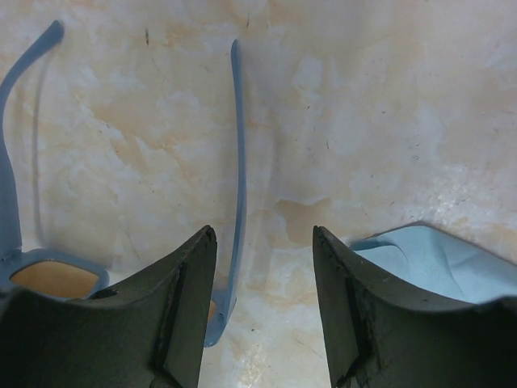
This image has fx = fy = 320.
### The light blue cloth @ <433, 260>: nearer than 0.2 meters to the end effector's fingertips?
yes

